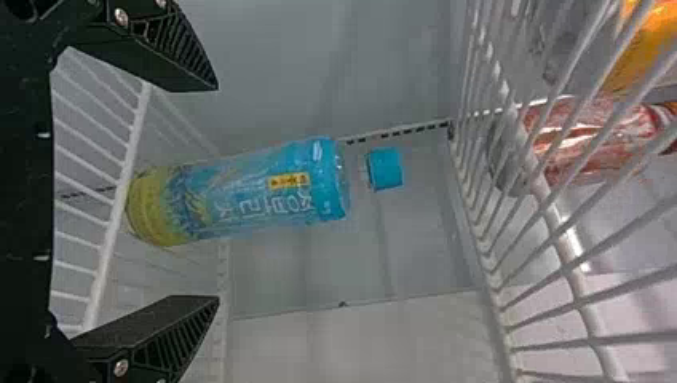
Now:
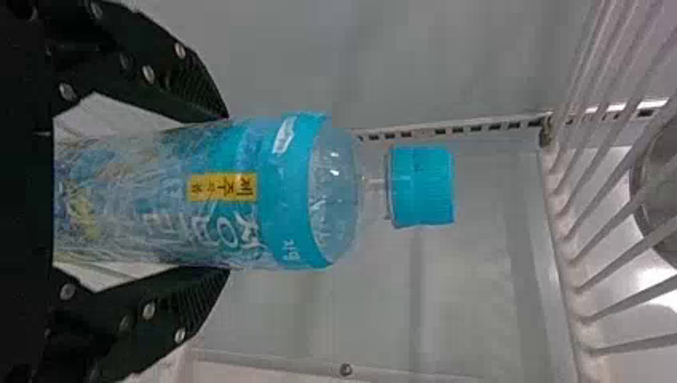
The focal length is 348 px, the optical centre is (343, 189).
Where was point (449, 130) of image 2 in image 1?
[390, 134]
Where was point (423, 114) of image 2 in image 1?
[372, 125]
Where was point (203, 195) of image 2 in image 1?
[278, 186]
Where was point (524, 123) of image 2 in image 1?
[437, 125]
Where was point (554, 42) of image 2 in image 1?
[445, 78]
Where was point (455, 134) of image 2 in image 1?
[395, 137]
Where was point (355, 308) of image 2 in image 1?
[343, 263]
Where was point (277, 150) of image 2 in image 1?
[316, 158]
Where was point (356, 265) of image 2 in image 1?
[339, 235]
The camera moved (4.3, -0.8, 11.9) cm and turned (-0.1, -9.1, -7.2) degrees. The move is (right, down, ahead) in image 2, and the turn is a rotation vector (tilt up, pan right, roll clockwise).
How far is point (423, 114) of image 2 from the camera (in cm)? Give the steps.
Match in image 1: (372, 125)
Lens distortion: small
Corrected for the turn = (372, 125) rotated by (0.1, 9.1, 7.2) degrees = (437, 130)
Parallax in y = 130 - 114 = 16 px
Pixels from centre = 130 - 189 = -59 px
Depth = (focal length * move down - pixels from centre * move ahead) / parallax = (348 * (-0.8) - (-59) * 11.9) / 16 = (-278.4 - (-702.1)) / 16 = 423.7 / 16 = 26.5 cm
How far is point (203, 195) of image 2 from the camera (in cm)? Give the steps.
Match in image 1: (278, 186)
Lens distortion: small
Corrected for the turn = (278, 186) rotated by (0.1, 9.1, 7.2) degrees = (335, 181)
Parallax in x = 335 - 203 = 132 px
Pixels from centre = 335 - 343 = -8 px
Depth = (focal length * move right - pixels from centre * move ahead) / parallax = (348 * 4.3 - (-8) * 11.9) / 132 = (1496.4 - (-95.2)) / 132 = 1591.6 / 132 = 12.1 cm
